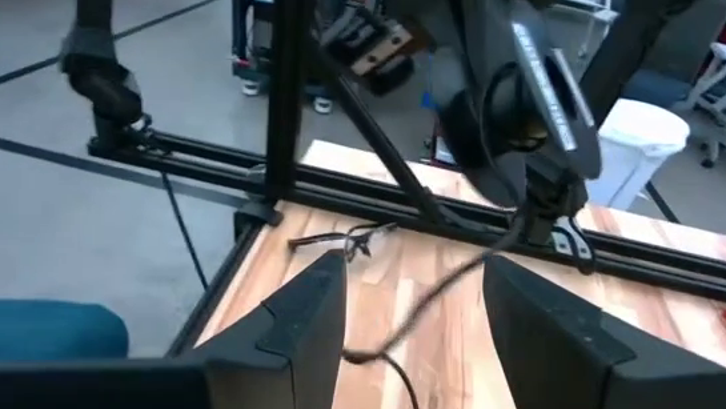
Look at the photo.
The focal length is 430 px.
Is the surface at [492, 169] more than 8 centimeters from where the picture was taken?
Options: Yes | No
Yes
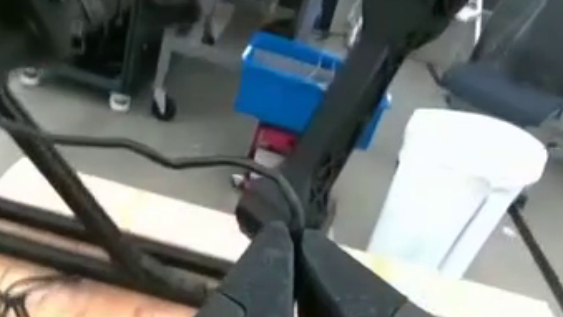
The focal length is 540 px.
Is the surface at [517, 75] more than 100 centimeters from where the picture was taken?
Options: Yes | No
Yes
